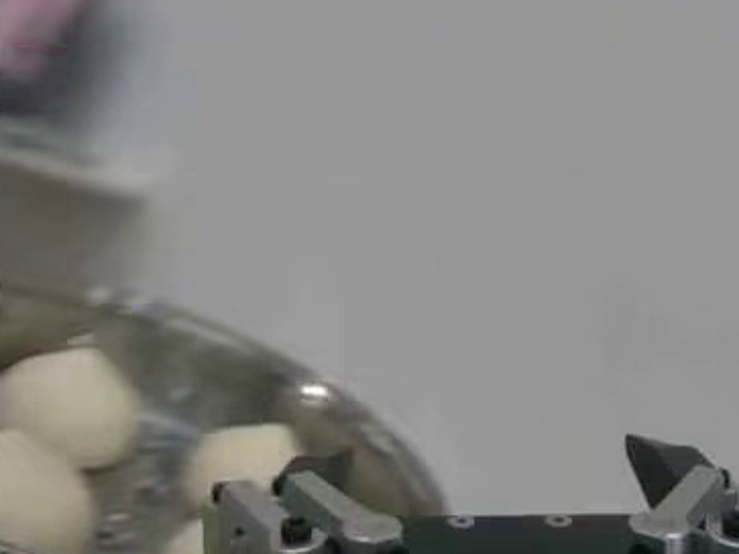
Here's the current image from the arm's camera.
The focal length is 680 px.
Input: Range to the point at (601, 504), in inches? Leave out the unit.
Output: 20
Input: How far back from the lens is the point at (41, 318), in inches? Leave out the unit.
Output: 18
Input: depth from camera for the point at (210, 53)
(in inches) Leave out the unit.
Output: 36
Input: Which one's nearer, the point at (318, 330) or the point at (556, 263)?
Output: point at (556, 263)
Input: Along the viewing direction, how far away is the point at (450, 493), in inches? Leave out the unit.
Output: 23
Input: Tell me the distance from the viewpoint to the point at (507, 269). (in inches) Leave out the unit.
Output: 24
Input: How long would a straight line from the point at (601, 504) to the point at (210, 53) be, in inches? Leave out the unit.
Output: 29
